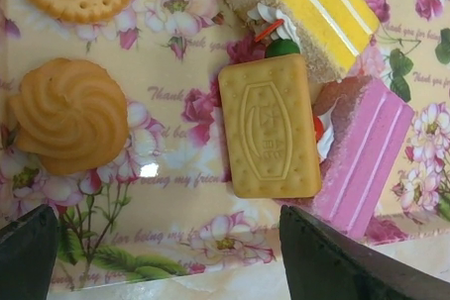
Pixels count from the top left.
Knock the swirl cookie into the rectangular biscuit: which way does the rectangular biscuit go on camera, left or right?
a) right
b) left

a)

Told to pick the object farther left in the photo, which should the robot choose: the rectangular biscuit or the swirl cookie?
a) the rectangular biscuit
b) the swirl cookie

b)

